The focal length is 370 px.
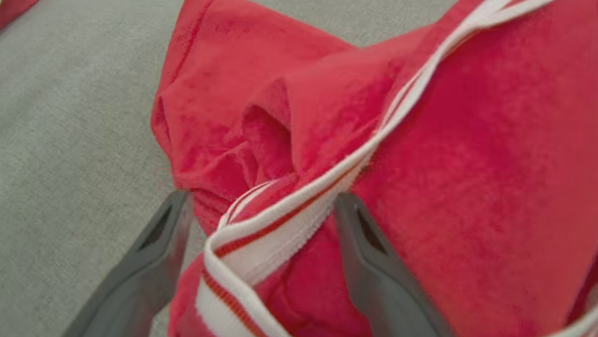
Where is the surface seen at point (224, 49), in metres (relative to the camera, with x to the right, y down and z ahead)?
(-0.044, -0.069, 0.205)

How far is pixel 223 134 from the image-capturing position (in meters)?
0.18

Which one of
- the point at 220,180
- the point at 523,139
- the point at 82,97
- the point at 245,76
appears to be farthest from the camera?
the point at 82,97

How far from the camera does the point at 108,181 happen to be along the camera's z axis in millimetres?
199

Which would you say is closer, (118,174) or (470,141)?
(470,141)

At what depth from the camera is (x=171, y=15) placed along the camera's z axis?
28.5 cm

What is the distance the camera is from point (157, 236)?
86 mm

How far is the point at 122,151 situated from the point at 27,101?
11.0 centimetres

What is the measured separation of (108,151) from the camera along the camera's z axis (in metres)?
0.21

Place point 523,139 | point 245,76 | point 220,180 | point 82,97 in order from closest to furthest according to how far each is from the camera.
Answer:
1. point 523,139
2. point 220,180
3. point 245,76
4. point 82,97

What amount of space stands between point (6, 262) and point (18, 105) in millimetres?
130

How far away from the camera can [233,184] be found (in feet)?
0.51

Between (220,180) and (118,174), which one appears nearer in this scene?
(220,180)

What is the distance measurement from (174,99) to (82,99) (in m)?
0.10

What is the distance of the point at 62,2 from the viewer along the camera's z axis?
0.33 metres

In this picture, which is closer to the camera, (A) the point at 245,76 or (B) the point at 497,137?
(B) the point at 497,137

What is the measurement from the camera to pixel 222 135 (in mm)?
178

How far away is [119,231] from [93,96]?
11.4 centimetres

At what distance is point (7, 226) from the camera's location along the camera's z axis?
0.19m

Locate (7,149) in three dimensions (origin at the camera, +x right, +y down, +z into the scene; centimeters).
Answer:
(-19.6, -1.2, 22.4)

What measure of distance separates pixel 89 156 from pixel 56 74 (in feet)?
0.33

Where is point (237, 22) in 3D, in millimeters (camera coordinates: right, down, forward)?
(-37, -87, 211)

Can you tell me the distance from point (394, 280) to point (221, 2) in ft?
0.63
